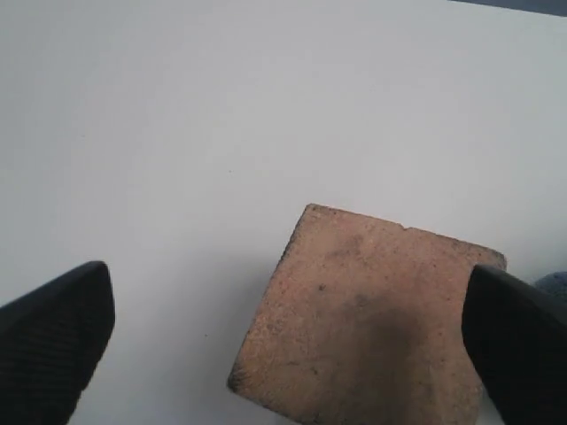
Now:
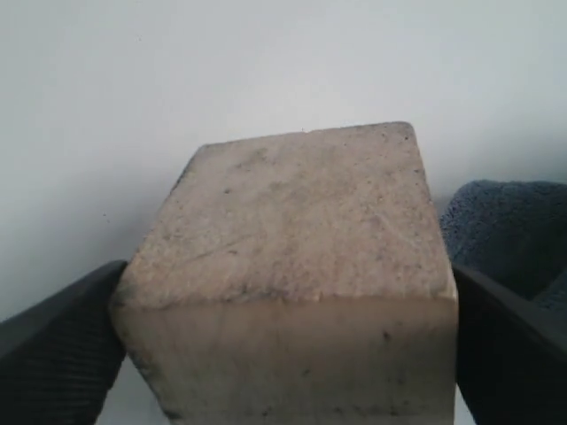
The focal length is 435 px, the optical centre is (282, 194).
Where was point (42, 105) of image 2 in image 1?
[154, 240]
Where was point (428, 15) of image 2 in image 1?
[495, 106]
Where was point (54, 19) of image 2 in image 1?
[162, 165]
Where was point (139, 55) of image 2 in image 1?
[228, 185]
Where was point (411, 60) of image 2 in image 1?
[483, 154]
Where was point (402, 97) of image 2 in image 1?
[478, 193]
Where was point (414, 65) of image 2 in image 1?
[486, 158]
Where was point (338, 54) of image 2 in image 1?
[406, 158]
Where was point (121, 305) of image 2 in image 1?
on the gripper
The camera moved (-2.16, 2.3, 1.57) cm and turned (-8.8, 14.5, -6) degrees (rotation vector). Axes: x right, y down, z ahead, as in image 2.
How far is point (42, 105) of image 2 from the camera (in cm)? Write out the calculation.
Match in image 1: (154, 240)
Lens distortion: small
With the camera's turn undone = (154, 240) rotated by (8.8, -14.5, 6) degrees = (21, 153)
Parallax in y = 153 − 105 = 48 px
Pixels from centre = 153 − 194 = -41 px
Depth = (focal length × move down − pixels from centre × move ahead) ÷ parallax = (435 × 2.3 − (-41) × 1.57) ÷ 48 = (1000.5 − (-64.37)) ÷ 48 = 1064.87 ÷ 48 = 22.2 cm
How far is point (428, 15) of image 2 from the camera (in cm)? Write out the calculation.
Match in image 1: (495, 106)
Lens distortion: small
With the camera's turn undone = (495, 106) rotated by (8.8, -14.5, 6) degrees = (387, 61)
Parallax in y = 61 − 15 = 46 px
Pixels from centre = 61 − 194 = -133 px
Depth = (focal length × move down − pixels from centre × move ahead) ÷ parallax = (435 × 2.3 − (-133) × 1.57) ÷ 46 = (1000.5 − (-208.81)) ÷ 46 = 1209.31 ÷ 46 = 26.3 cm
